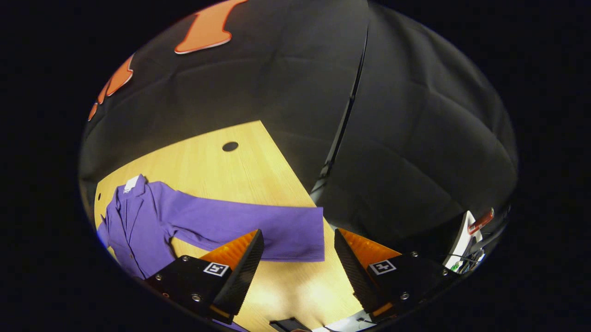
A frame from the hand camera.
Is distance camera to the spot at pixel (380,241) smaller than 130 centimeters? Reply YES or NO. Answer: YES.
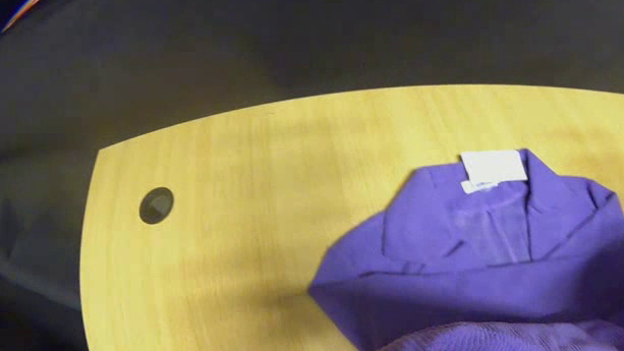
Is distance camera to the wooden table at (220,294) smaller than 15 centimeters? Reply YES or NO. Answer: NO.
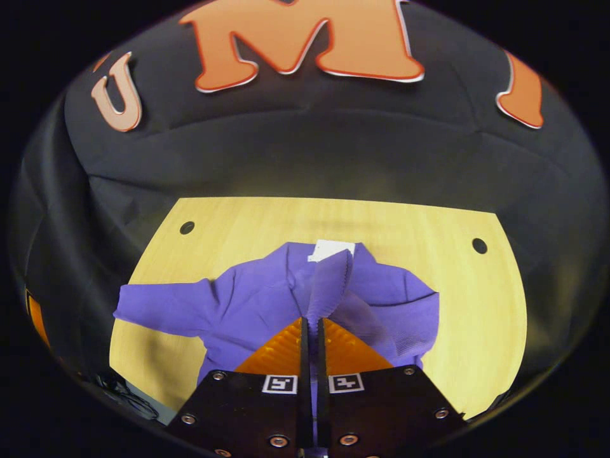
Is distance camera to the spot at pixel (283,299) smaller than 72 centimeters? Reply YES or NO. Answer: YES.
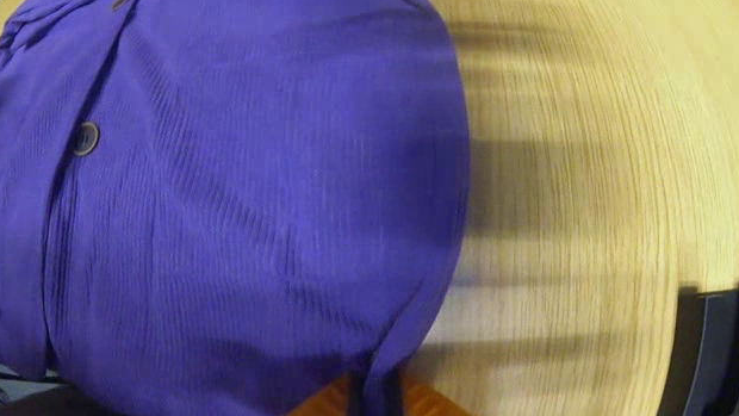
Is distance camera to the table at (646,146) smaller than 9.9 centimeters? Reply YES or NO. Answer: NO.
